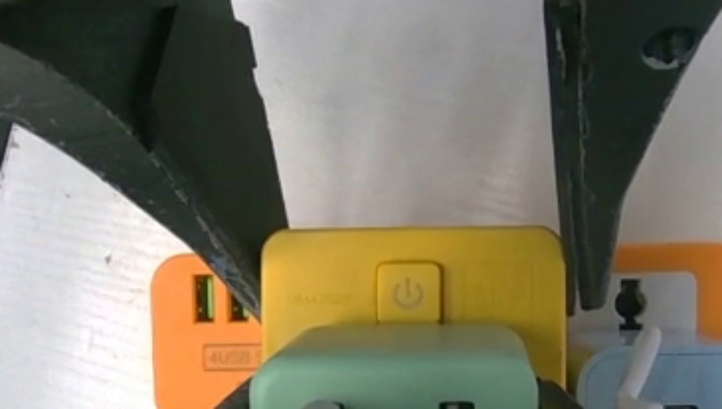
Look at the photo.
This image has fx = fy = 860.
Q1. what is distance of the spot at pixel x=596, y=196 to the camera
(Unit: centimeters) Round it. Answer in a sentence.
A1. Relative to the camera, the spot at pixel x=596, y=196 sits at a depth of 14 cm.

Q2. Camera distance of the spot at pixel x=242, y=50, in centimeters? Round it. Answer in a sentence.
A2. The spot at pixel x=242, y=50 sits 18 cm from the camera.

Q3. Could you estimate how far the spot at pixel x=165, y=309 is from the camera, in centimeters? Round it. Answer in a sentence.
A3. The spot at pixel x=165, y=309 sits 22 cm from the camera.

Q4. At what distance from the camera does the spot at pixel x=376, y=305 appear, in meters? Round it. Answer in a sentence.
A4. Looking through the camera, the spot at pixel x=376, y=305 is about 0.16 m away.

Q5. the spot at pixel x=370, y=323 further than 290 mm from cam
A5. no

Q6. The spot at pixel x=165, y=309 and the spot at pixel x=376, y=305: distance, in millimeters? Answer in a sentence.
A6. The spot at pixel x=376, y=305 lies at a distance from the spot at pixel x=165, y=309 of about 79 mm.

